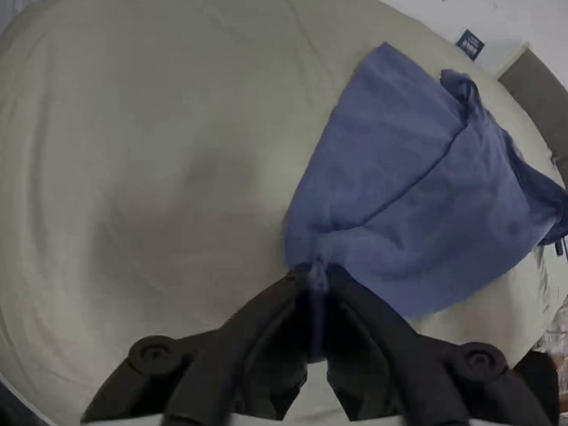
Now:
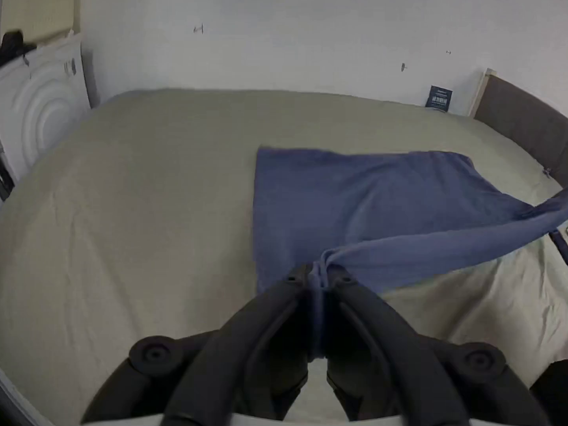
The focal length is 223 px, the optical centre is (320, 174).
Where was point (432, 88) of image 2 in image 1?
[467, 32]
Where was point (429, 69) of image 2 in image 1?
[469, 12]
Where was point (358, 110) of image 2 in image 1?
[388, 12]
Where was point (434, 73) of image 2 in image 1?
[473, 17]
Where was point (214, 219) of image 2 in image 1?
[192, 26]
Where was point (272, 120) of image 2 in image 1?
out of view
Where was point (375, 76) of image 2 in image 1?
out of view
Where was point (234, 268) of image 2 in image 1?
[195, 70]
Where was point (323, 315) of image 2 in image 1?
on the gripper
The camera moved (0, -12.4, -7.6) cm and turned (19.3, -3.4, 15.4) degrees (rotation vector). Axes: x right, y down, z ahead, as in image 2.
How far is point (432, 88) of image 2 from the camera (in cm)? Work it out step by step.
Same point in image 1: (467, 32)
Lens distortion: too large to triangulate
Estimated depth ≈ 111.6 cm
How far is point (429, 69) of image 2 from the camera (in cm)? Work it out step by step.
Same point in image 1: (469, 12)
Lens distortion: too large to triangulate
Estimated depth ≈ 104.3 cm
